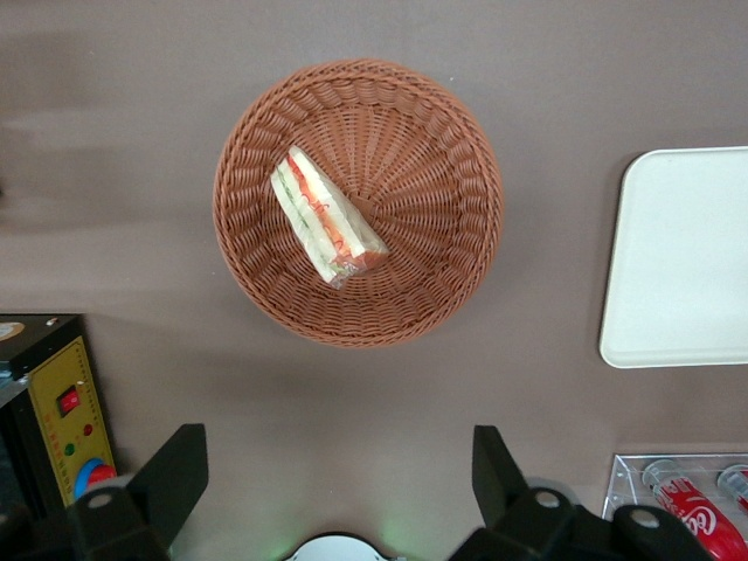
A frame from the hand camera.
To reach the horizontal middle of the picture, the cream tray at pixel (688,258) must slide left.
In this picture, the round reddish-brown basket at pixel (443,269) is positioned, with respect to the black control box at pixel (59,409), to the right.
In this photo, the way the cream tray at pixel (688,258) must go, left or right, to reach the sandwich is left.
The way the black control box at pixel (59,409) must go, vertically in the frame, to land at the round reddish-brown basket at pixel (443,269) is up.
